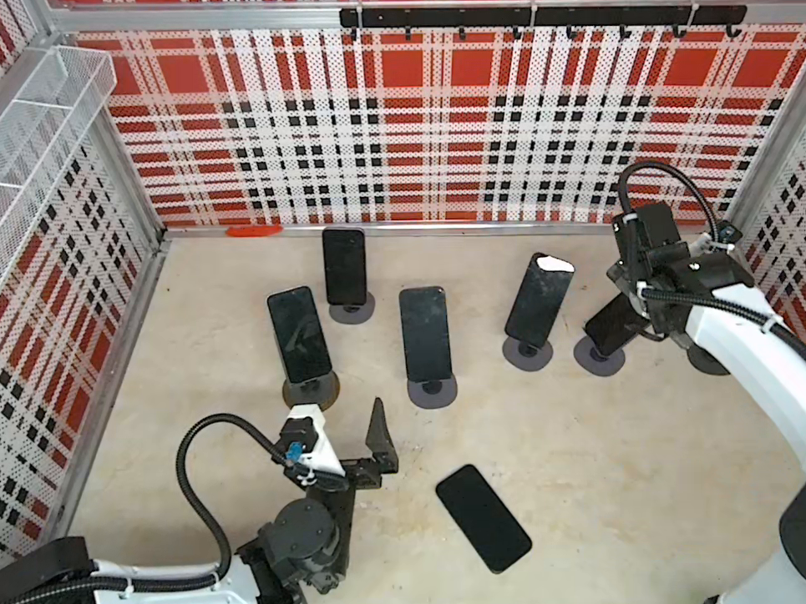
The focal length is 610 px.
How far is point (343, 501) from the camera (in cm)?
68.2
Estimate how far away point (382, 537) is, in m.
0.853
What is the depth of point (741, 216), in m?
1.211
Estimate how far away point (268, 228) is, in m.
1.271
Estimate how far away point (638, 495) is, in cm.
89.2
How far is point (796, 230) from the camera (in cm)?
108.2
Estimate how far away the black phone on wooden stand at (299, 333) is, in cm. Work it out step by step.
Actual size ≈ 14.2 cm
Opposite edges: (288, 288), (310, 378)
Size in pixels = √((310 − 288)² + (378 − 288)²) = 93 px
Distance = focal length × actual size / size in pixels = 610 × 14.2 / 93 = 93.1 cm
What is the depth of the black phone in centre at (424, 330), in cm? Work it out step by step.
Actual size ≈ 13.7 cm
Opposite edges: (420, 285), (429, 374)
Size in pixels = √((429 − 420)² + (374 − 285)²) = 89 px
Distance = focal length × actual size / size in pixels = 610 × 13.7 / 89 = 93.9 cm
